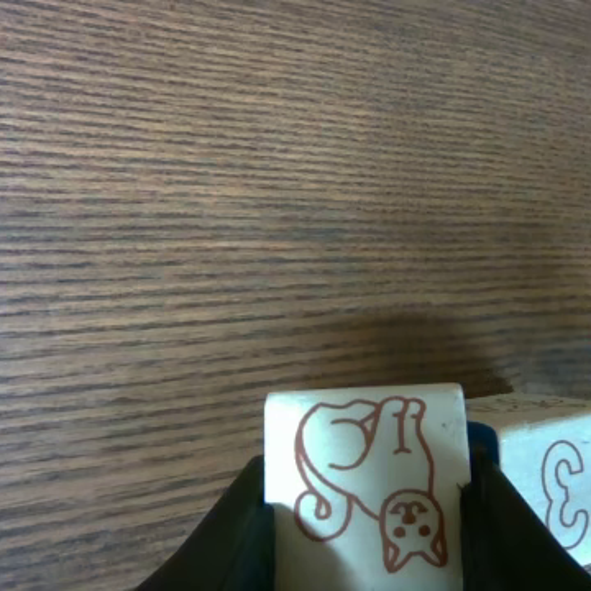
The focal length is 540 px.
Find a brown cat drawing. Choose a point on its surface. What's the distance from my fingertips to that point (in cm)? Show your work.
Where the fingertips would meet: pixel (370, 485), depth ≈ 9.5 cm
Brown cat drawing: pixel (361, 450), depth ≈ 8.0 cm
Ahead = object depth - fingertip depth = 8.0 - 9.5 = -1.5 cm
Right of the fingertips ≈ -0.1 cm
Down from the fingertips ≈ -1.1 cm
Distance = √(ahead² + right² + down²) = √((-1.5)² + (-0.1)² + (-1.1)²) = 1.9 cm
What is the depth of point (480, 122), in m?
0.135
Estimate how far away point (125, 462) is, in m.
0.096
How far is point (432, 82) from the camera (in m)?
0.130
